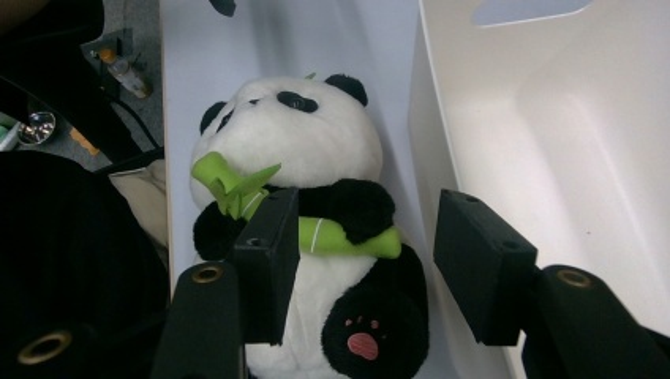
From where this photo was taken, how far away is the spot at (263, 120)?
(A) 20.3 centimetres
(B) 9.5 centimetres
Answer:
A
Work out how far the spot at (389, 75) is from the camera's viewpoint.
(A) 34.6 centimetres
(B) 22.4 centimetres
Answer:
A
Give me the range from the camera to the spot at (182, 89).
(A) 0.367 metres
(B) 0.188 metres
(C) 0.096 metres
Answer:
A
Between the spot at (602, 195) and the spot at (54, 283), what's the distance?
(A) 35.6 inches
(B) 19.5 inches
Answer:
B
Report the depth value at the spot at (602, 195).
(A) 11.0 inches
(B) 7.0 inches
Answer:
A
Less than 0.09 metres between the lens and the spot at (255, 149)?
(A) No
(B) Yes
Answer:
A
